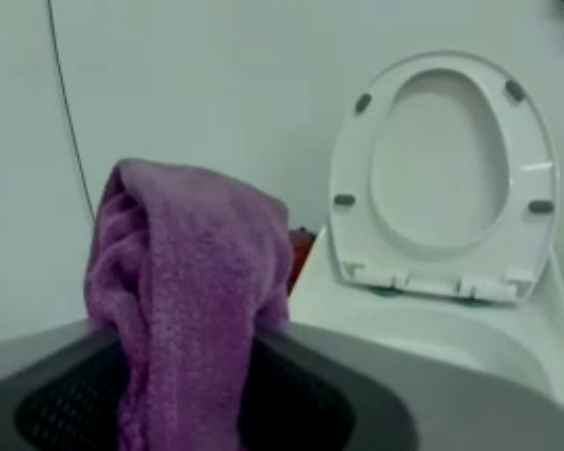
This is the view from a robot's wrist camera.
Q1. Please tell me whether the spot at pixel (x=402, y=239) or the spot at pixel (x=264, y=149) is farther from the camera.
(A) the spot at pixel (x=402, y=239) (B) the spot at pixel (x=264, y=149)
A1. B

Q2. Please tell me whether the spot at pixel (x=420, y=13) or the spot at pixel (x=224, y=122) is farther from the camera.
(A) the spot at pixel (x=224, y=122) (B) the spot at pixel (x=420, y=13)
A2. A

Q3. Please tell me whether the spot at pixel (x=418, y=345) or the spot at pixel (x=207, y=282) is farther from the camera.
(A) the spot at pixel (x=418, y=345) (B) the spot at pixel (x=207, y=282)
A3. A

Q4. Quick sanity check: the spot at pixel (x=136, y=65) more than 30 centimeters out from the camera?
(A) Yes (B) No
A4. A

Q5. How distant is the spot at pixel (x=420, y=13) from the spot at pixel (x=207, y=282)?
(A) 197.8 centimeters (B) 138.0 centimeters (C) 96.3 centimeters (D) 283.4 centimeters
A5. C

